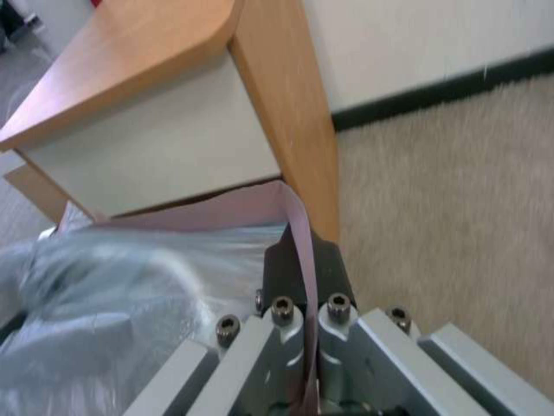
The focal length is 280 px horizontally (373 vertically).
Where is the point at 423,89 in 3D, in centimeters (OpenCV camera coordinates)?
(36.3, -22.3, 69.6)

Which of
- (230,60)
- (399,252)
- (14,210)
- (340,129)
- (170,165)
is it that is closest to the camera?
(230,60)

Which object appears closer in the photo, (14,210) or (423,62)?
(423,62)

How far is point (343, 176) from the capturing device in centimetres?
70.7

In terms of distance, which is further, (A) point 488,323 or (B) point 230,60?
(A) point 488,323

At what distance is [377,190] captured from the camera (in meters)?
0.65

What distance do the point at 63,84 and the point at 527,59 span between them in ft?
3.00

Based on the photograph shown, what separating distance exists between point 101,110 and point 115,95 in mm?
47

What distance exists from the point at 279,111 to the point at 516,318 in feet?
1.50

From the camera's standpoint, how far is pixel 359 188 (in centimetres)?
67.3

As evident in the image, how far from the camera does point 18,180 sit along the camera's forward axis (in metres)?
1.03

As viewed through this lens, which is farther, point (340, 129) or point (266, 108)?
point (340, 129)

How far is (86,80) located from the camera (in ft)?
1.21

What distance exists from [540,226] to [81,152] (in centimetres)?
76.7

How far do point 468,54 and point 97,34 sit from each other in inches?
30.13

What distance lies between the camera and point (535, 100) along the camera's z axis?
60.6 centimetres

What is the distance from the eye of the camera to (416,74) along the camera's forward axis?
68.9 cm

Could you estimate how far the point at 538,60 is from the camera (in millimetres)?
629

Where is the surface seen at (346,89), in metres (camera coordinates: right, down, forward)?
(0.179, -0.234, 0.732)

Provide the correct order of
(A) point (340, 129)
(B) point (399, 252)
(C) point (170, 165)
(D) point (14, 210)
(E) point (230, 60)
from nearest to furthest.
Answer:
(E) point (230, 60), (C) point (170, 165), (B) point (399, 252), (A) point (340, 129), (D) point (14, 210)

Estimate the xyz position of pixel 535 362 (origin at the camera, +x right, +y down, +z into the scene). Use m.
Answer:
(0.388, 0.173, 0.421)

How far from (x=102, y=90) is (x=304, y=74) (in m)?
0.32

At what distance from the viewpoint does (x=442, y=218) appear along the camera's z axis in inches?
22.36
